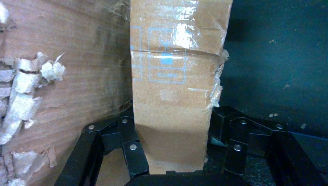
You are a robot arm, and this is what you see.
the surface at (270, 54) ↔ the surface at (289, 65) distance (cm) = 3.0
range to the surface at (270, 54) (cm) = 24.0
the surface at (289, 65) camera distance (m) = 0.235
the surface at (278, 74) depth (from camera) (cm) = 24.1
